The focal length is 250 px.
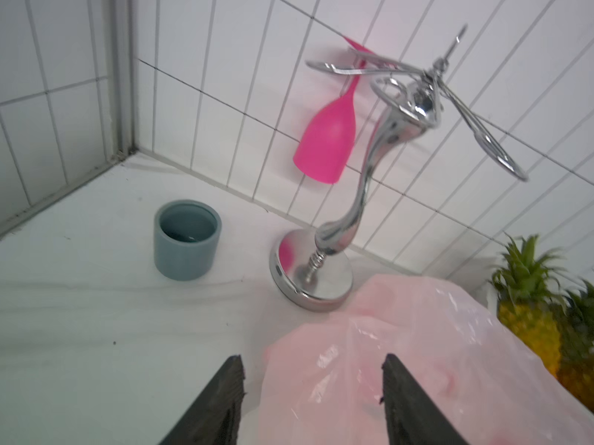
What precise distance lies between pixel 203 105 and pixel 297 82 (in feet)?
0.577

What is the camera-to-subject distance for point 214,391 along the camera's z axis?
75mm

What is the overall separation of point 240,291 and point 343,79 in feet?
1.105

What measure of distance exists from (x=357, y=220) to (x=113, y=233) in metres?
0.331

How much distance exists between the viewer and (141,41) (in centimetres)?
40.8

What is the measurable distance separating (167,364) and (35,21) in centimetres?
39.4

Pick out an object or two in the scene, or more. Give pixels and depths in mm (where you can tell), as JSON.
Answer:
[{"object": "chrome stand", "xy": [339, 234], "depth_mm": 356}, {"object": "blue-grey cup", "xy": [188, 238]}, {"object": "pink glass", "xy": [323, 141]}, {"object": "crumpled pink plastic bag", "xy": [379, 347]}]

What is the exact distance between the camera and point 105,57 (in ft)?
1.298

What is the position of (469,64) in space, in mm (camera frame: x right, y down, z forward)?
(244, -210, 351)

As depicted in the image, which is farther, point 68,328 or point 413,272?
point 413,272

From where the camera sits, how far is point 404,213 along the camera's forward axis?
50.4 centimetres

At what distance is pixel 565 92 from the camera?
34.7 centimetres

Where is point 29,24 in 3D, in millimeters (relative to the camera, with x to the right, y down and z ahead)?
(-303, -210, 288)

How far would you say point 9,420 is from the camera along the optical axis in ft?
0.653

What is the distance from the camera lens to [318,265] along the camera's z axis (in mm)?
406

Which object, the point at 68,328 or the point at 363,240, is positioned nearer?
the point at 68,328

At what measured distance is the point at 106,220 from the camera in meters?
0.347

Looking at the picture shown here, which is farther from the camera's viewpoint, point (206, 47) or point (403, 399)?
point (206, 47)
